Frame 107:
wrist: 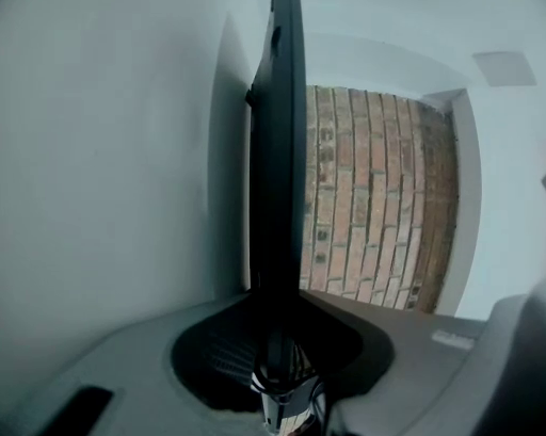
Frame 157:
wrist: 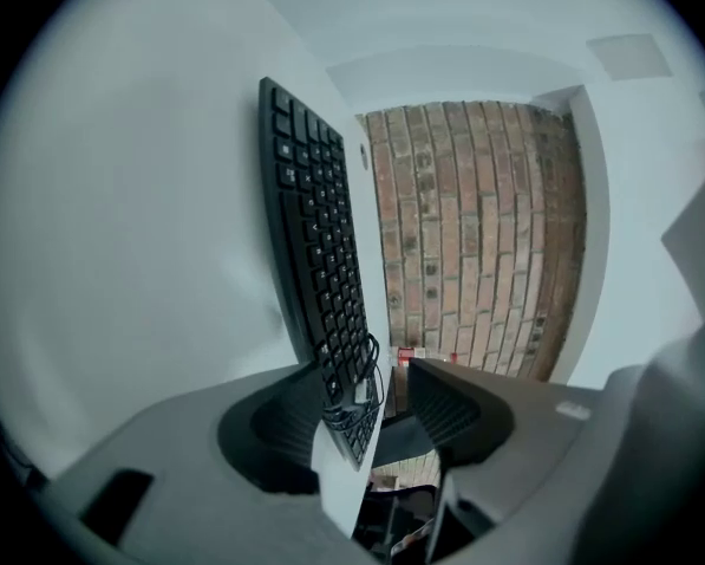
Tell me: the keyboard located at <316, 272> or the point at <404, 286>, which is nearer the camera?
the keyboard located at <316, 272>
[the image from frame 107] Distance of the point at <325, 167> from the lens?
45.3 cm
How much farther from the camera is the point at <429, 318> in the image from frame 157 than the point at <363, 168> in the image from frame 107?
9.1 cm
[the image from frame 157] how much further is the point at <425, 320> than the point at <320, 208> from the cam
39.9 cm
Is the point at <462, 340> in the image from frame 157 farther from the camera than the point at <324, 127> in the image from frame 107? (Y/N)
Y
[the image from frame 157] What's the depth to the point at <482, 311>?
47.3 cm
